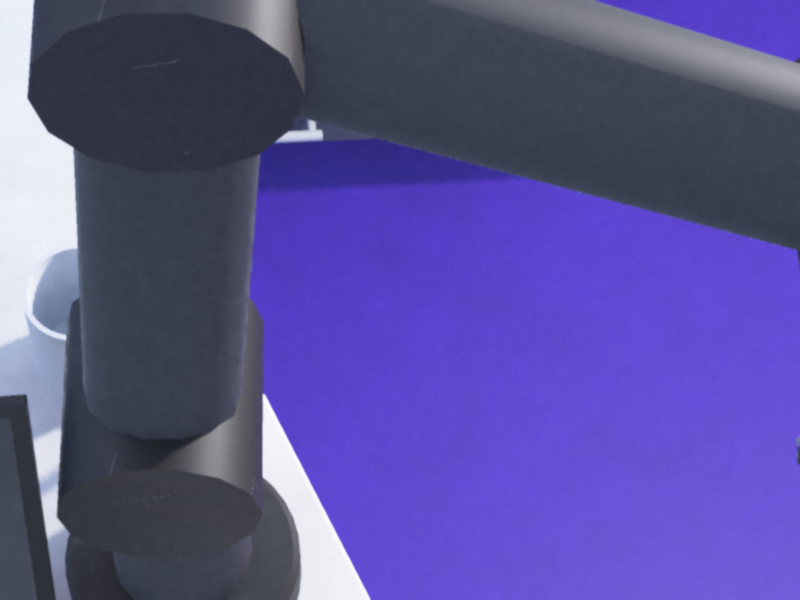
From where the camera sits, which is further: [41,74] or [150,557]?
[150,557]

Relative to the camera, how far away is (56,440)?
1.423 meters

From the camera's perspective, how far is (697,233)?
2614 mm

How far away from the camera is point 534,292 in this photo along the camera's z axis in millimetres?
2573

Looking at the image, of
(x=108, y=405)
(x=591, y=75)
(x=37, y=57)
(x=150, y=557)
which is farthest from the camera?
(x=150, y=557)

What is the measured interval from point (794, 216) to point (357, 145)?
5.526 ft

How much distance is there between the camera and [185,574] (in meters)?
1.283

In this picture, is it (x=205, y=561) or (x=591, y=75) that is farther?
(x=205, y=561)

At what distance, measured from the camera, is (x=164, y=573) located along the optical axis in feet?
4.202

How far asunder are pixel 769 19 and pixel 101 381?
1.775m

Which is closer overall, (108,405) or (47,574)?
(108,405)

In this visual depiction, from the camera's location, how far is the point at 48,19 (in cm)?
85.9

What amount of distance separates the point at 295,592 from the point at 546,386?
1184mm

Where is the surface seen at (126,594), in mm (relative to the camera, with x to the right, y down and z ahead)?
(-152, 164, 1335)

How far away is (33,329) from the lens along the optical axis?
1379 mm

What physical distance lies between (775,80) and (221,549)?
1.452 ft

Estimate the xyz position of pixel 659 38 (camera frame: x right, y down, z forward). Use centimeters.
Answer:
(10.5, -10.5, 96.6)

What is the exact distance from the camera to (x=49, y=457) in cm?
141.7

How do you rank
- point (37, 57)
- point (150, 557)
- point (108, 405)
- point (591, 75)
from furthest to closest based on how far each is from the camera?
point (150, 557)
point (108, 405)
point (591, 75)
point (37, 57)

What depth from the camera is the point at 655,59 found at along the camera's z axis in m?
0.959

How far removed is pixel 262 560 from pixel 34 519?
0.503ft

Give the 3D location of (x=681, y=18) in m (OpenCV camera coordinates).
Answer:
(0.325, -0.325, 2.764)

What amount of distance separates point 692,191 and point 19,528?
44.8 centimetres
